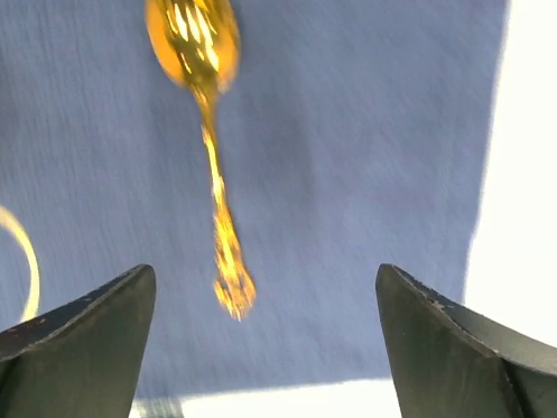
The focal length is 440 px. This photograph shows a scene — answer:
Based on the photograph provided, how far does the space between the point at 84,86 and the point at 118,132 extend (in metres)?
0.024

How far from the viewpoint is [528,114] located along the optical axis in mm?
205

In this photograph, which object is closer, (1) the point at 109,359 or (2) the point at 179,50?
(1) the point at 109,359

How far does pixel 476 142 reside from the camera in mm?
208

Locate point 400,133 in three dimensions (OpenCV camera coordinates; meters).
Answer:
(0.057, -0.035, 0.204)

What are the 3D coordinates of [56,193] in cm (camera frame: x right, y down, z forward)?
(-10.6, -0.8, 20.9)

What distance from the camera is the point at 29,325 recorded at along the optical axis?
0.092 metres

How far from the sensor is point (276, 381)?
25.5 cm

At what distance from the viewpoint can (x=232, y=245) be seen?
22.1 cm

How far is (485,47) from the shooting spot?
0.193m

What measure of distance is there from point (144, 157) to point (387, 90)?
0.115 meters

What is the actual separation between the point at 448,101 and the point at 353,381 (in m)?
0.166

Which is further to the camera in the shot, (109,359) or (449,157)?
(449,157)

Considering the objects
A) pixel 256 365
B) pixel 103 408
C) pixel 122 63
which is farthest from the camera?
pixel 256 365

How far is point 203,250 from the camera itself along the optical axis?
0.222m

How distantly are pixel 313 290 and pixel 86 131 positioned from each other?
0.136 m

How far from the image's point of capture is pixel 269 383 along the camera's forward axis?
25.5cm

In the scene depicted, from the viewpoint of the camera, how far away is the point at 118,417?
113 mm

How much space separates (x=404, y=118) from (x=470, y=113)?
0.102 feet

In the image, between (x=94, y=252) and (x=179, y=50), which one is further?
(x=94, y=252)

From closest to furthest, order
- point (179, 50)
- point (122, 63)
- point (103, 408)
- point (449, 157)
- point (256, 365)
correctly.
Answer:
1. point (103, 408)
2. point (179, 50)
3. point (122, 63)
4. point (449, 157)
5. point (256, 365)

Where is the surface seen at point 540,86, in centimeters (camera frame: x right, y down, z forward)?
(12.0, -5.6, 20.0)

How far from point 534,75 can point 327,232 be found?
0.118m
